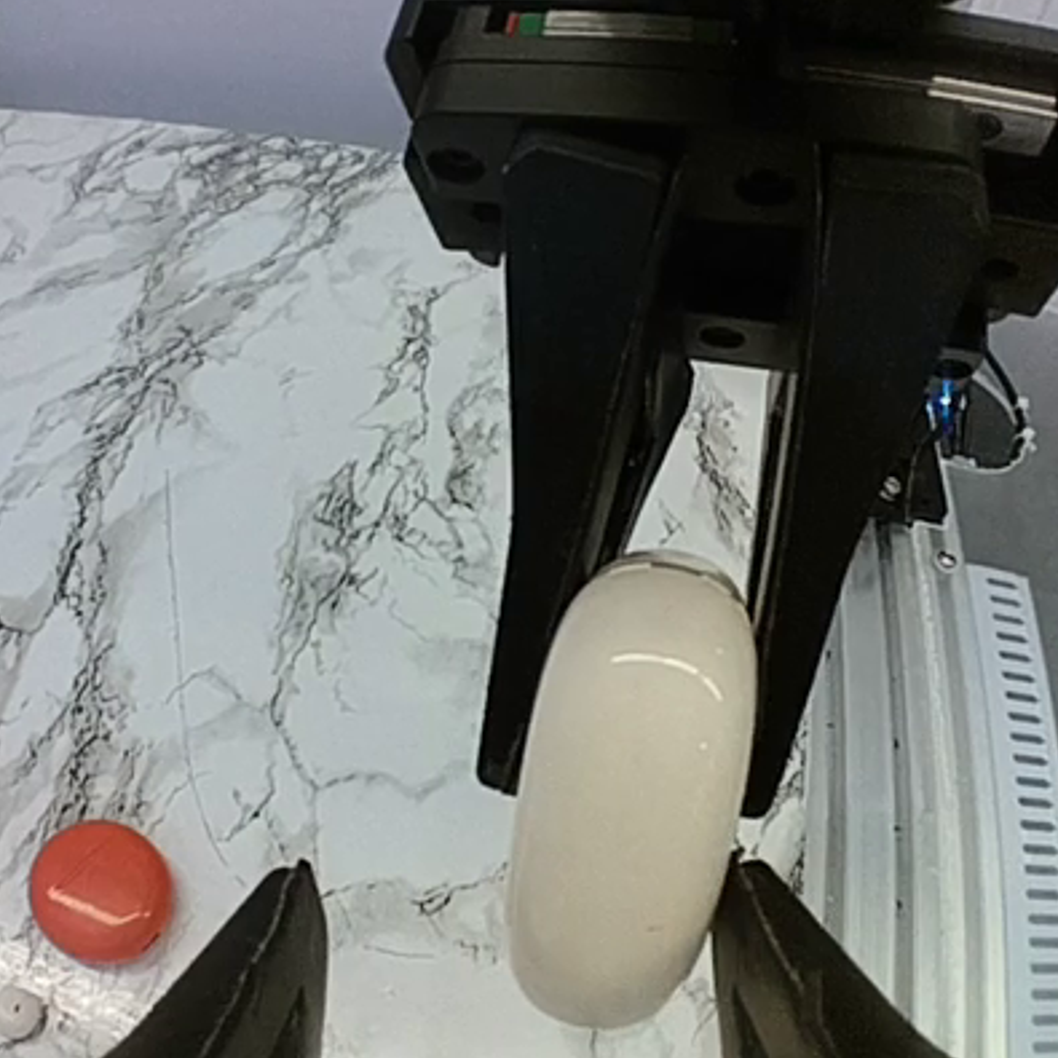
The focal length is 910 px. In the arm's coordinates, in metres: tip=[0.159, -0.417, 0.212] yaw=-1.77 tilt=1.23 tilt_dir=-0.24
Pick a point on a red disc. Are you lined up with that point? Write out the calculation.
Red disc: at (97, 879)
Spot straight below the gripper: (518, 913)
Offset right in the picture ≈ -0.113 m
Offset up in the picture ≈ 0.050 m
Picture right, in the arm's axes = (cos(yaw), sin(yaw)) = (cos(-1.77), sin(-1.77)) = (-0.198, -0.980)
Picture up, in the arm's axes = (-sin(yaw), cos(yaw)) = (0.980, -0.198)
Move = offset right * picture right + offset up * picture up = -0.113 * (-0.198, -0.980) + 0.050 * (0.980, -0.198) = (0.071, 0.101) m
New position = tip + move = (0.159, -0.417) + (0.071, 0.101) = (0.230, -0.316) m
Distance to move = sqrt(0.071^2 + 0.101^2) = 0.123 m
Lined up (within 0.02 m)? 0.123 >= 0.02, so no
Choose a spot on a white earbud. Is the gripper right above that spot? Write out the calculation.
White earbud: at (14, 1013)
Spot straight below the gripper: (518, 913)
Offset right in the picture ≈ -0.139 m
Offset up in the picture ≈ 0.002 m
Picture right, in the arm's axes = (cos(yaw), sin(yaw)) = (cos(-1.77), sin(-1.77)) = (-0.198, -0.980)
Picture up, in the arm's axes = (-sin(yaw), cos(yaw)) = (0.980, -0.198)
Move = offset right * picture right + offset up * picture up = -0.139 * (-0.198, -0.980) + 0.002 * (0.980, -0.198) = (0.029, 0.136) m
New position = tip + move = (0.159, -0.417) + (0.029, 0.136) = (0.188, -0.281) m
Distance to move = sqrt(0.029^2 + 0.136^2) = 0.139 m
Lined up (within 0.02 m)? 0.139 >= 0.02, so no
